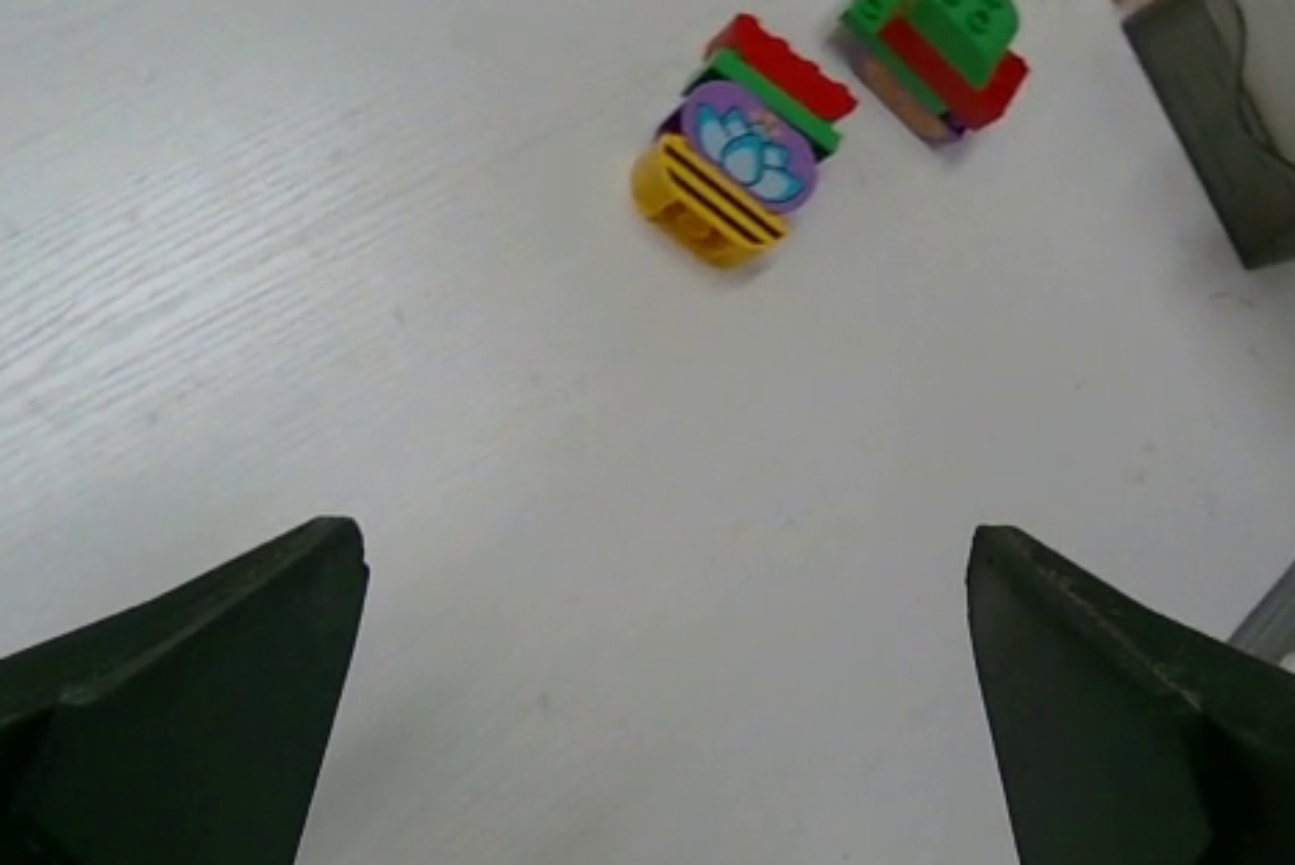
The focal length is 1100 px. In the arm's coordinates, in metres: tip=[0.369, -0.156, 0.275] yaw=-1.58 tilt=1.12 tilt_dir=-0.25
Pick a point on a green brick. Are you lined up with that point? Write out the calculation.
Green brick: pixel (962, 9)
Going straight down, the gripper lands at: (365, 593)
Gap right in the image ~ 0.212 m
Gap up in the image ~ 0.237 m
Image right, in the arm's axes = (cos(yaw), sin(yaw)) = (cos(-1.58), sin(-1.58)) = (-0.009, -1.000)
Image up, in the arm's axes = (-sin(yaw), cos(yaw)) = (1.000, -0.009)
Move = gap right * image right + gap up * image up = 0.212 * (-0.009, -1.000) + 0.237 * (1.000, -0.009) = (0.235, -0.214) m
New position = tip + move = (0.369, -0.156) + (0.235, -0.214) = (0.604, -0.370) m
Length of the move = sqrt(0.235**2 + (-0.214)**2) = 0.318 m
Lined up (within 0.02 m)? 0.318 >= 0.02, so no
